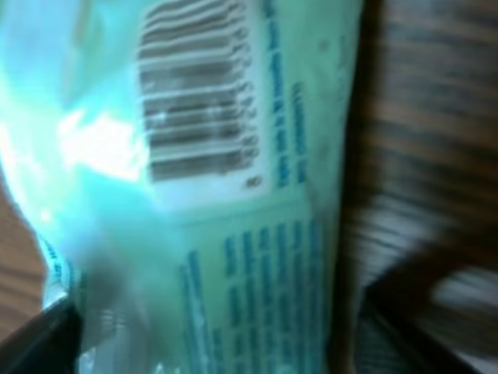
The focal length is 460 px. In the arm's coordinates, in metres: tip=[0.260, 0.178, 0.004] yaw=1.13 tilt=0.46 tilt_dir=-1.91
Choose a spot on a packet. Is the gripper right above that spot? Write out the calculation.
Packet: at (212, 324)
Going straight down, the gripper lands at: (218, 322)
Offset right in the picture ≈ 0.005 m
Offset up in the picture ≈ 0.012 m
Picture right, in the arm's axes = (cos(yaw), sin(yaw)) = (cos(1.13), sin(1.13)) = (0.427, 0.904)
Picture up, in the arm's axes = (-sin(yaw), cos(yaw)) = (-0.904, 0.427)
Move = offset right × picture right + offset up × picture up = 0.005 × (0.427, 0.904) + 0.012 × (-0.904, 0.427) = (-0.009, 0.010) m
New position = tip + move = (0.260, 0.178) + (-0.009, 0.010) = (0.251, 0.188) m
Length of the move = √((-0.009)² + 0.010²) = 0.013 m
Lined up (within 0.02 m)? 0.013 < 0.02, so yes
